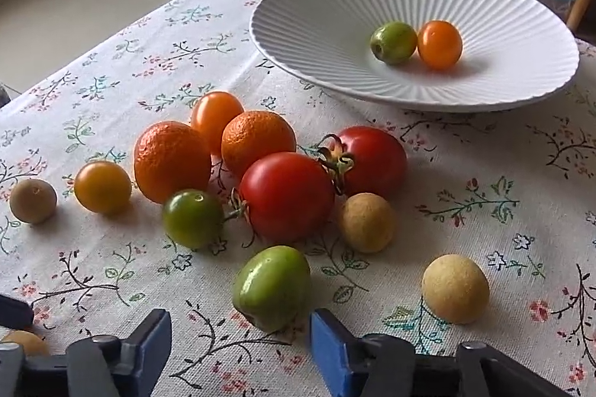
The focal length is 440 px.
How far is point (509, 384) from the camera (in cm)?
6.9
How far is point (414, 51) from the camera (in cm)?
26.3
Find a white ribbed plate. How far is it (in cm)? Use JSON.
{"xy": [301, 38], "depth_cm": 26.1}
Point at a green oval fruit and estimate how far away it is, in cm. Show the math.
Location: (273, 287)
Edge pixels: (247, 318), (306, 259)
Span in pixels = √((306 - 247)² + (318 - 259)²) = 83 px
Actual span ≈ 3.1 cm
Distance from the camera = focal length · actual span / span in pixels = 440 · 3.1 / 83 = 16.4 cm
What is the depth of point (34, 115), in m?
0.32
